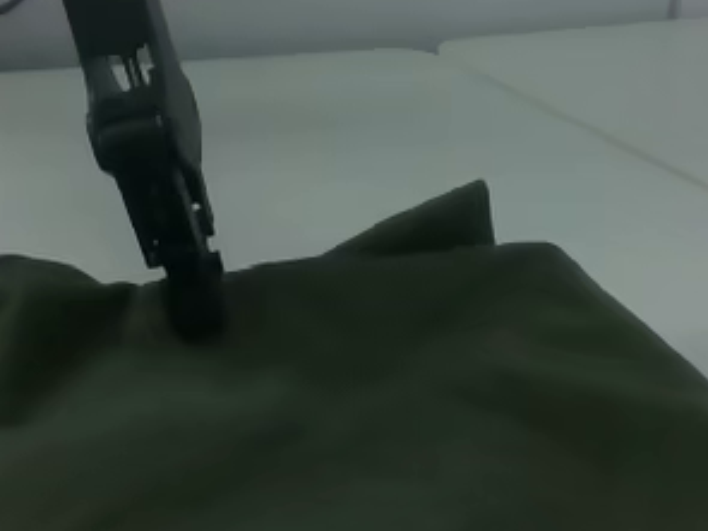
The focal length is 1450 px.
- measured depth of point <198, 54>: 0.87 meters
- farther from viewpoint point <327, 104> vs point <452, 342>: point <327, 104>
- point <411, 354> range from camera: 0.49 meters
